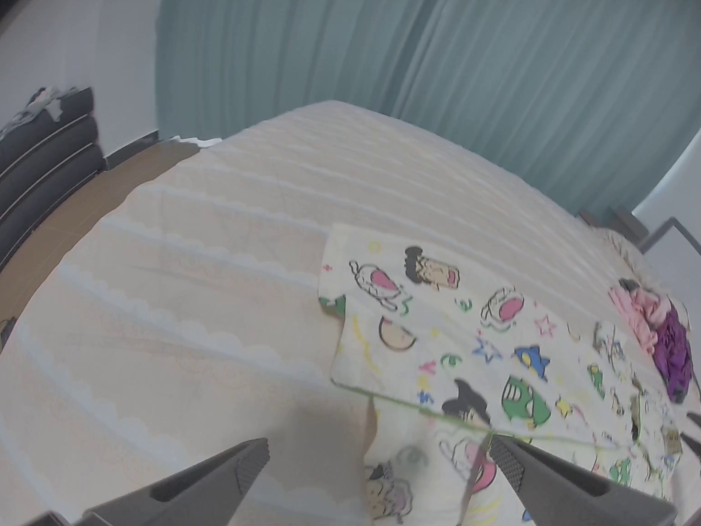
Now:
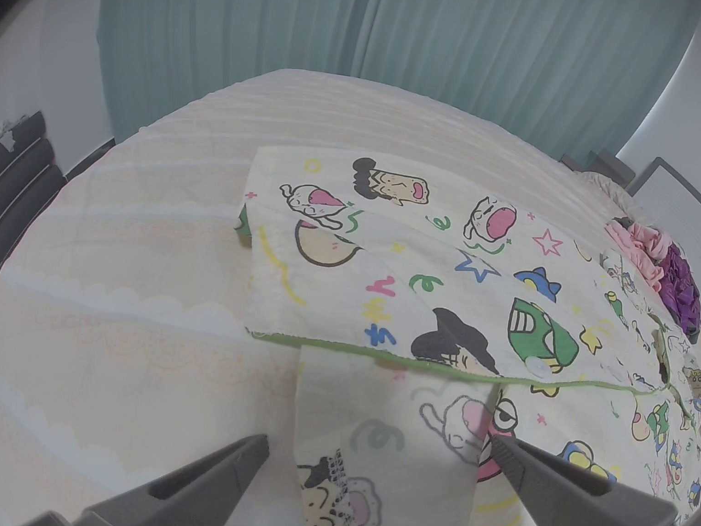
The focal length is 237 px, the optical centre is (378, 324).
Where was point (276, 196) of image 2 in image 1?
[346, 271]
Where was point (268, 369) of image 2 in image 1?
[349, 410]
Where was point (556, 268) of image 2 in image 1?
[548, 346]
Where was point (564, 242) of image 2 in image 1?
[558, 325]
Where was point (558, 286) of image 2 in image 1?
[548, 360]
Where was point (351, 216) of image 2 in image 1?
[404, 301]
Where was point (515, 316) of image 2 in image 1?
[508, 388]
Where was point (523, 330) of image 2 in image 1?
[512, 398]
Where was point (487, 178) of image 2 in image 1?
[506, 252]
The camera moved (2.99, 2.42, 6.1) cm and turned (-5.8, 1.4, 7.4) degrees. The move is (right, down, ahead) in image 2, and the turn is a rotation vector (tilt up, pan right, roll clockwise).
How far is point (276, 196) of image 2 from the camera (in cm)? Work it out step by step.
In image 1: (346, 271)
Lens distortion: too large to triangulate
Depth ≈ 14.8 cm
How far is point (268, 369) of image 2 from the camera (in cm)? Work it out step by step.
In image 1: (349, 410)
Lens distortion: too large to triangulate
Depth ≈ 9.4 cm
